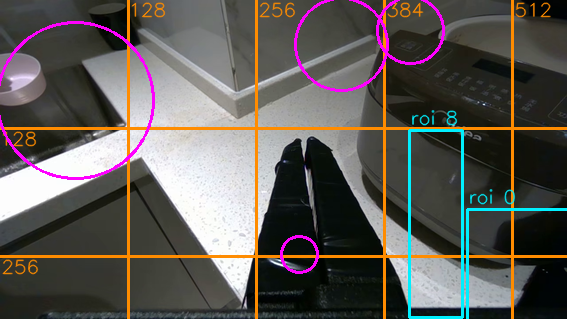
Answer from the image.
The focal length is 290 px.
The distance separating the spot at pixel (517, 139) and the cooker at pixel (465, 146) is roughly 33 millimeters.
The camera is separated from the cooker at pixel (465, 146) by 226 millimeters.
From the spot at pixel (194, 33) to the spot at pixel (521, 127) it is 522 millimeters.
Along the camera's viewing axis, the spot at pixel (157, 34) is 693 millimeters out.
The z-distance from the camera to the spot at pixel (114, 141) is 494 millimeters.
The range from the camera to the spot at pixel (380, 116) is 289 millimeters.
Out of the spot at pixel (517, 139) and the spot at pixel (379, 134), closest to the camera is the spot at pixel (517, 139).
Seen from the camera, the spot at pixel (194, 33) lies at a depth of 532 millimeters.
